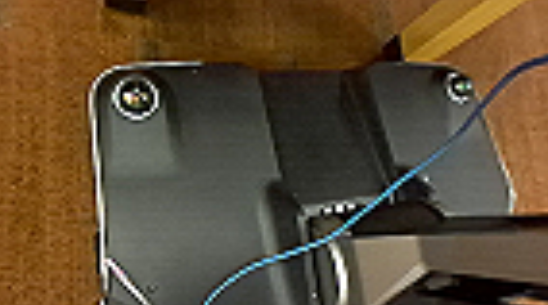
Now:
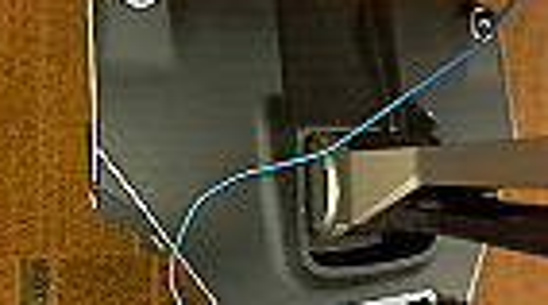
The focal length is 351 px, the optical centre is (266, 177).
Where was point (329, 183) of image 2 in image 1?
[337, 268]
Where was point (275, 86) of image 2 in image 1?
[272, 171]
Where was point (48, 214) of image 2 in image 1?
out of view
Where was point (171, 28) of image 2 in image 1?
[170, 133]
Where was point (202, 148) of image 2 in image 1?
[208, 243]
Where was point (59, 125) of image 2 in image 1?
[66, 225]
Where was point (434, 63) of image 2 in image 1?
[419, 130]
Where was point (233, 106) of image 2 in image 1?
[234, 197]
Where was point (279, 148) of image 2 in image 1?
[283, 233]
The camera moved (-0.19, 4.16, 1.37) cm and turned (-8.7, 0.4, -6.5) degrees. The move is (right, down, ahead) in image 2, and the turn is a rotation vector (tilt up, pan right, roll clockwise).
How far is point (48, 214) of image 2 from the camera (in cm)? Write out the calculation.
In image 1: out of view, so can't triangulate
Depth ≈ 62.6 cm
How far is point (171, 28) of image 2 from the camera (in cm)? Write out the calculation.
In image 1: (170, 133)
Lens distortion: small
With the camera's turn undone = (170, 133) rotated by (8.7, -0.4, 6.5) degrees = (173, 66)
Shift in y = 66 - 28 = 38 px
Pixels from centre = 66 - 177 = -111 px
Depth = (focal length × move down - pixels from centre × move ahead) / shift = (351 × 4.16 - (-111) × 1.37) / 38 = (1460.16 - (-152.07)) / 38 = 1612.23 / 38 = 42.4 cm
